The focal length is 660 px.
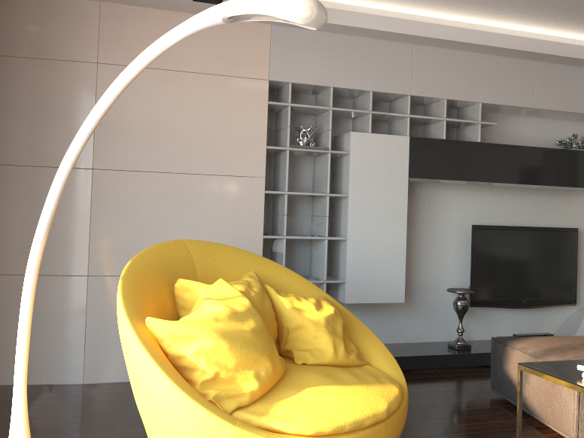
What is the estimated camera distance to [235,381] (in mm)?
2551

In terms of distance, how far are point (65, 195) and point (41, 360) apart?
106 cm

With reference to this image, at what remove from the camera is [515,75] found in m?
5.32

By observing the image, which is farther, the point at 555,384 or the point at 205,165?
the point at 205,165

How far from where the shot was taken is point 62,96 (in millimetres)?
4359

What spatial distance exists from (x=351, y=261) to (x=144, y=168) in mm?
1626

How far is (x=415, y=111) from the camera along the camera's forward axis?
546 centimetres

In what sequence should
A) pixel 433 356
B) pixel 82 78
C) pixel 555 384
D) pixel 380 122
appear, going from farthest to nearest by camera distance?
pixel 380 122, pixel 433 356, pixel 82 78, pixel 555 384

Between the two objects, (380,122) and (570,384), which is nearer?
(570,384)

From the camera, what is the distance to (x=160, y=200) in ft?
14.8

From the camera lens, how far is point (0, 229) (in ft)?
14.2

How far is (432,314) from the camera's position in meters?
5.56

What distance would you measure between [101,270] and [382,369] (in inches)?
81.5

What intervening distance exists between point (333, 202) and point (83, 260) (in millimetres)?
1910

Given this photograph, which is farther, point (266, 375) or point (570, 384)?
point (266, 375)

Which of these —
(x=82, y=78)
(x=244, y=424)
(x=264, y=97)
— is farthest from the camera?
(x=264, y=97)

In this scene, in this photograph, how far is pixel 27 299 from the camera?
257cm

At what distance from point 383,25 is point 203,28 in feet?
9.77

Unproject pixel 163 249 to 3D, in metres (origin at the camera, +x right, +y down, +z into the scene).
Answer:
(-0.59, 0.14, 3.12)

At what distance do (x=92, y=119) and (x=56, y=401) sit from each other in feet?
7.53

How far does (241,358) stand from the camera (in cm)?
258

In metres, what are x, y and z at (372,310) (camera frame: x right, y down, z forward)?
(0.65, 0.74, 5.40)

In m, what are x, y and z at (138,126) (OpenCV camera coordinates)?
(-1.02, -0.62, 4.47)
